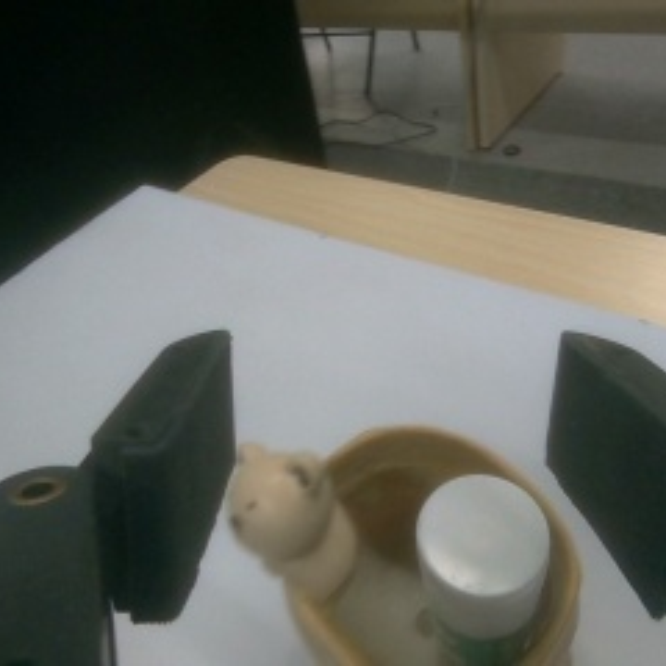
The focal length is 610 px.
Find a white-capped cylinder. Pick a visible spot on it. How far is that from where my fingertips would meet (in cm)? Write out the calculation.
Where the fingertips would meet: pixel (385, 368), depth ≈ 11.2 cm
White-capped cylinder: pixel (484, 534), depth ≈ 11.9 cm
Ahead = object depth - fingertip depth = 11.9 - 11.2 = 0.7 cm
Right of the fingertips ≈ 2.0 cm
Down from the fingertips ≈ 3.3 cm
Total distance = √(ahead² + right² + down²) = √(0.7² + 2.0² + 3.3²) = 3.9 cm
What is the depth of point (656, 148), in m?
1.611
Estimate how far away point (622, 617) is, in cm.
20.0
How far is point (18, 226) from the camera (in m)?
0.931
